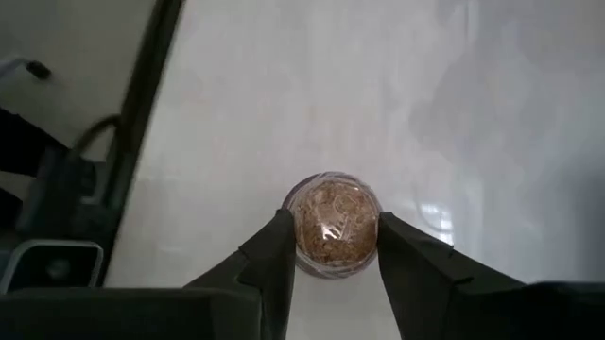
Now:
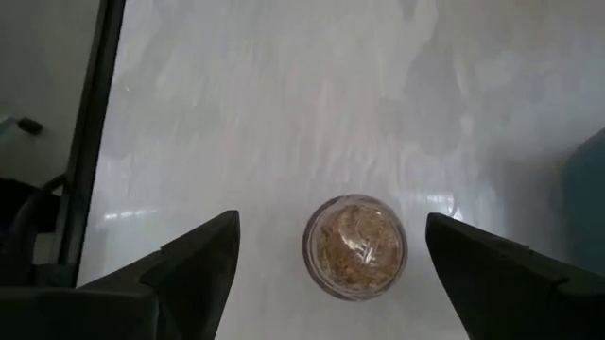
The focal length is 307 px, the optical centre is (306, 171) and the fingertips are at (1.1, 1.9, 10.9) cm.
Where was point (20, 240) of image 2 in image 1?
[73, 174]
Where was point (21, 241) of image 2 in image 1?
[73, 175]
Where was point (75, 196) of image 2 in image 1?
[126, 140]
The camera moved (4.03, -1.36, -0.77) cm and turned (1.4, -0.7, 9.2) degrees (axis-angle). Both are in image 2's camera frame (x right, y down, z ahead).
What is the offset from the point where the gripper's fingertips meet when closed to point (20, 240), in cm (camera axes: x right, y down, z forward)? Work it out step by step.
Same point in image 1: (73, 174)
Lens distortion: small
Corrected for the turn = (73, 174) rotated by (-1.4, 0.7, -9.2) degrees = (82, 218)
Disparity in x = 82 − 20 = 62 px
Pixels from centre = 82 − 306 = -224 px
Depth = (focal length × move right − pixels from centre × move ahead) ÷ disparity = (307 × 4.03 − (-224) × (-0.77)) ÷ 62 = (1237.21 − 172.48) ÷ 62 = 1064.73 ÷ 62 = 17.2 cm
Right of the camera ≈ -16.2 cm
Down from the camera ≈ 3.9 cm
Offset = (right, down, depth) − fingertips = (-16.2, 3.9, 17.2) − (1.1, 1.9, 10.9) = (-17.3, 2.0, 6.3) cm
Between the fingers? no
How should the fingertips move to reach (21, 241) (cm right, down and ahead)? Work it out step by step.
Same point in image 1: (73, 175)
Lens distortion: small
Corrected for the turn = (73, 175) rotated by (-1.4, 0.7, -9.2) degrees = (83, 219)
Disparity in x = 83 − 21 = 62 px
Pixels from centre = 83 − 306 = -223 px
Depth = (focal length × move right − pixels from centre × move ahead) ÷ disparity = (307 × 4.03 − (-223) × (-0.77)) ÷ 62 = (1237.21 − 171.71) ÷ 62 = 1065.5 ÷ 62 = 17.2 cm
Right of the camera ≈ -16.2 cm
Down from the camera ≈ 4.0 cm
Offset = (right, down, depth) − fingertips = (-16.2, 4.0, 17.2) − (1.1, 1.9, 10.9) = (-17.3, 2.1, 6.3) cm
Between the fingers? no
